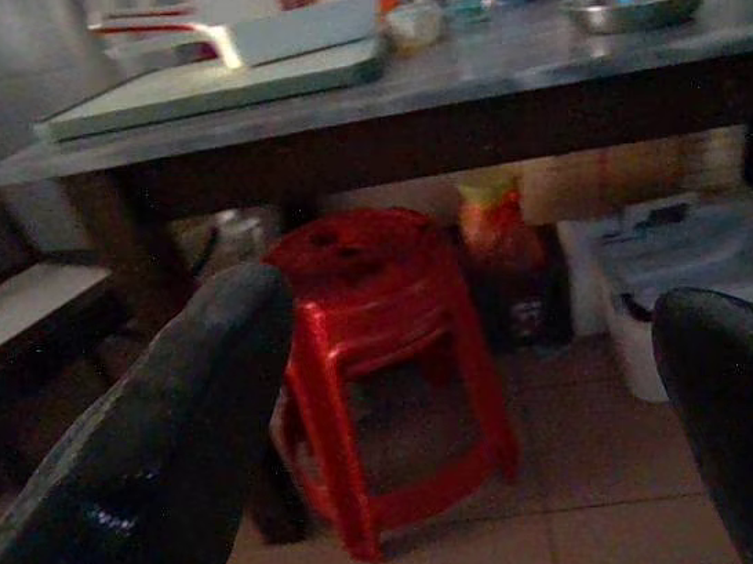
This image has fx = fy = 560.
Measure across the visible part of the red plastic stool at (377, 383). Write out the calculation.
Actual span: about 50.9 cm
Endpoints: (321, 219), (424, 516)
Span in pixels = sqrt((424 - 321)^2 + (516 - 219)^2) = 314 px
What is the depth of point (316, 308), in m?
0.738
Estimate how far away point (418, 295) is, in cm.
78.1
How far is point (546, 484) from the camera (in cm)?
96.3
